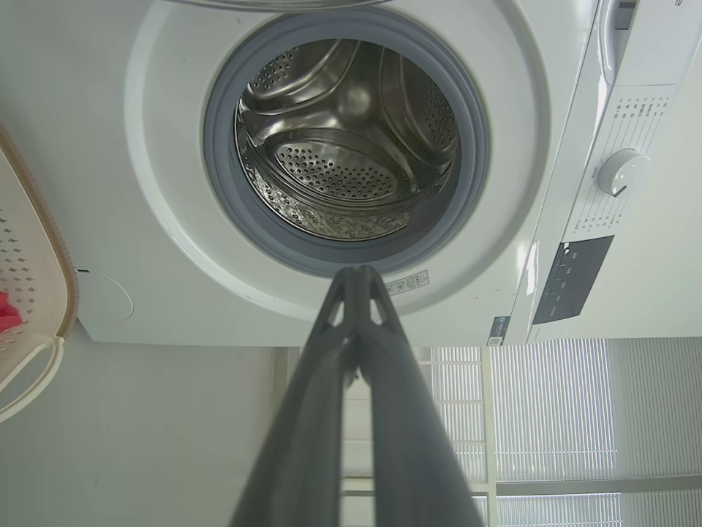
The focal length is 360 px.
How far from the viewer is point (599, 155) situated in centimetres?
40.0

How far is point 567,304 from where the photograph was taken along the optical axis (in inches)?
21.11

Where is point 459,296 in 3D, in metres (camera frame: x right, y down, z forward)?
(0.158, 0.049, 0.519)

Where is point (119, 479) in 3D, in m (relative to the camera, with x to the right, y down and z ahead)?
(-0.469, 0.438, 0.745)

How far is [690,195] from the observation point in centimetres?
44.2

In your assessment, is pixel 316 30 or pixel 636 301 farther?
pixel 636 301

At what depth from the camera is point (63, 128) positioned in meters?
0.41

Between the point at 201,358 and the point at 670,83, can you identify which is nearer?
the point at 670,83

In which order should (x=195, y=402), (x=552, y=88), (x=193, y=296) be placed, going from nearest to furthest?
(x=552, y=88), (x=193, y=296), (x=195, y=402)

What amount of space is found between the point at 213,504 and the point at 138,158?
1.14 metres

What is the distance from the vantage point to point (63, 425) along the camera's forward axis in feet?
2.02

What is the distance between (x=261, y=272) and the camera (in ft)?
1.75

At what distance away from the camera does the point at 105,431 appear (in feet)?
2.33

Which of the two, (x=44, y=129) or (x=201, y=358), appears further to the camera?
(x=201, y=358)

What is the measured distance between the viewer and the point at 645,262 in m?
0.51

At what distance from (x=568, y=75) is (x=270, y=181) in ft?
1.23

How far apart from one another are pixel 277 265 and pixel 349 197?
142mm

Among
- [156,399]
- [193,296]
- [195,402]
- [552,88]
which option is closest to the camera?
[552,88]

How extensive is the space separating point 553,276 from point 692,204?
0.21 meters

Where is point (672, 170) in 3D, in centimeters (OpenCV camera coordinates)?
(41.1, -11.9, 42.0)

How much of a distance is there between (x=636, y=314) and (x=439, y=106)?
49.9 cm

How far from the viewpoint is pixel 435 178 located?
44.0 cm

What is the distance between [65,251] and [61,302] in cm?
6.4
